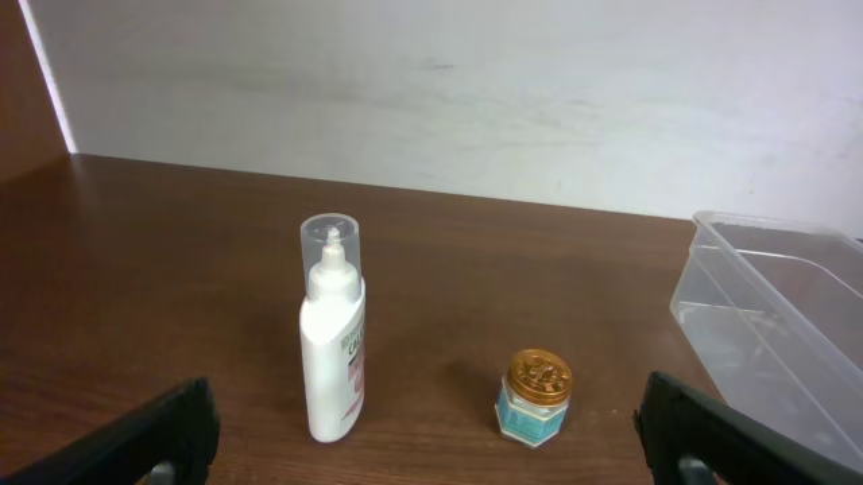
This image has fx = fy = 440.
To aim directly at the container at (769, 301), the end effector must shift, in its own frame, down.
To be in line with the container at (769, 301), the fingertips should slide 22.8cm right.
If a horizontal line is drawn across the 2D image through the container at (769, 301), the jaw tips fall below it.
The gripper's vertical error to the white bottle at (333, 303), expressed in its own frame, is 5.5cm down.
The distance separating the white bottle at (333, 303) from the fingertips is 14.0cm.
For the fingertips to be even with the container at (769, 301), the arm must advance 17.7cm.
